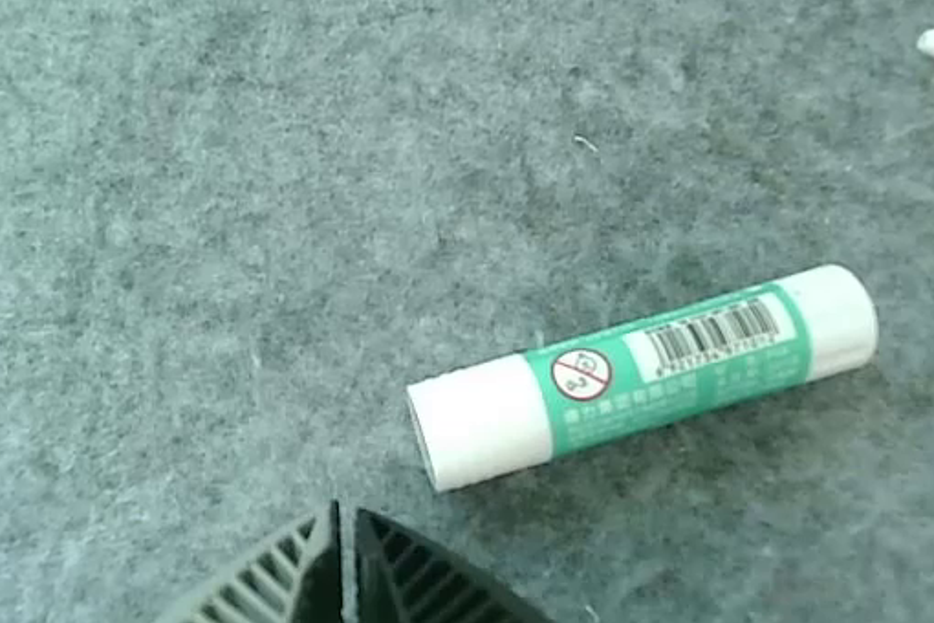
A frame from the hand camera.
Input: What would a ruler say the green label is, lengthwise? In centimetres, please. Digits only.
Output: 4.6
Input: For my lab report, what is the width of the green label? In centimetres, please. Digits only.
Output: 1.8
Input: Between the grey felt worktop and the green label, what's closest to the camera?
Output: green label
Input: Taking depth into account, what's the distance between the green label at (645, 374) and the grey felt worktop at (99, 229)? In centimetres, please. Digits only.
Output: 11.0
